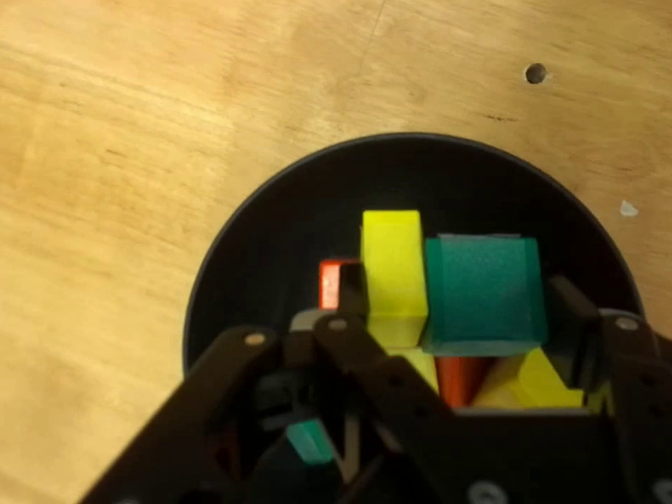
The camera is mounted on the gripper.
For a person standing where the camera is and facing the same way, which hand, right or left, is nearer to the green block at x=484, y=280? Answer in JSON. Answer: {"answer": "right"}
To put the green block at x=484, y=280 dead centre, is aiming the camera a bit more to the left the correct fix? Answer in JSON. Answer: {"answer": "no"}
